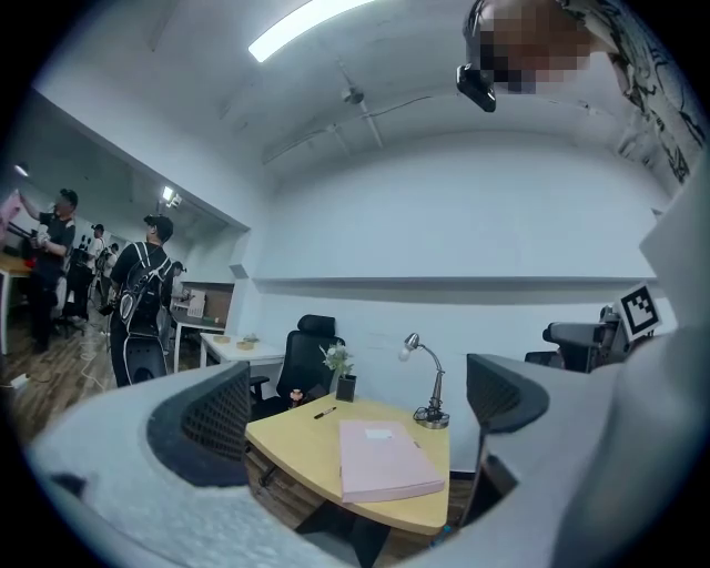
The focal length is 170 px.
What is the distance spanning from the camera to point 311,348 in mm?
1288

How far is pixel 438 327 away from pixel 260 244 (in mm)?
2277

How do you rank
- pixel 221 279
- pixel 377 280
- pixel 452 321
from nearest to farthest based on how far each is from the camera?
pixel 452 321 < pixel 377 280 < pixel 221 279

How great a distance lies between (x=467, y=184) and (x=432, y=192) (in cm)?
30.5

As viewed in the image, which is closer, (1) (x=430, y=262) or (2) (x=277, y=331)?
(1) (x=430, y=262)

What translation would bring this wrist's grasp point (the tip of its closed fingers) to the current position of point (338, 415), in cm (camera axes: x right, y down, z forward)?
(-9.7, 51.8, 49.0)

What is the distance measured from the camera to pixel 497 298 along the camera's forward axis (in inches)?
37.61

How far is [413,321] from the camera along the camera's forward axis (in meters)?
1.169

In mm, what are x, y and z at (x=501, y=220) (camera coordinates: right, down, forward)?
(1007, -436, 939)

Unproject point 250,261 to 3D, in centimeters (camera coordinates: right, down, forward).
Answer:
(-140.2, -26.0, 191.6)

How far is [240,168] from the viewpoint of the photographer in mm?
1675

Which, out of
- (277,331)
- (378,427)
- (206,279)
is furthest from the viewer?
(206,279)

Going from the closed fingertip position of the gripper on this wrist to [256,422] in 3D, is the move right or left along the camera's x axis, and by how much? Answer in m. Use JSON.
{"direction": "left", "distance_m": 0.364}

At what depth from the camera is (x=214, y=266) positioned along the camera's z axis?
9.180 feet

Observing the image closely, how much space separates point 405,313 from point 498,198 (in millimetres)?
1152

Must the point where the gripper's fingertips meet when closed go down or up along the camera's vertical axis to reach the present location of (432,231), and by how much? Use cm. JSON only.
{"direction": "up", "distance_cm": 42.0}

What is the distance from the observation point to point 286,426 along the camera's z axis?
1.469ft

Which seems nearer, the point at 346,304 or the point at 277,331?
the point at 346,304

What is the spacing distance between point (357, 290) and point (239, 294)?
1.640 metres

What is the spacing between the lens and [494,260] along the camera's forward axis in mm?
905

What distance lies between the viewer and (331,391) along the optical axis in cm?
121.1

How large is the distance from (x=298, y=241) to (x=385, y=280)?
1048mm

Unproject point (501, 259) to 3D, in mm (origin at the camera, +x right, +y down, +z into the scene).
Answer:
(915, -145, 885)

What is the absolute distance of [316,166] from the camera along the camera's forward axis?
2.050 meters

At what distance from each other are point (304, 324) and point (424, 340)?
976mm

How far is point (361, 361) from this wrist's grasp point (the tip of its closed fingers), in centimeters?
126.7

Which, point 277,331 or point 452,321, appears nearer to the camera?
point 452,321
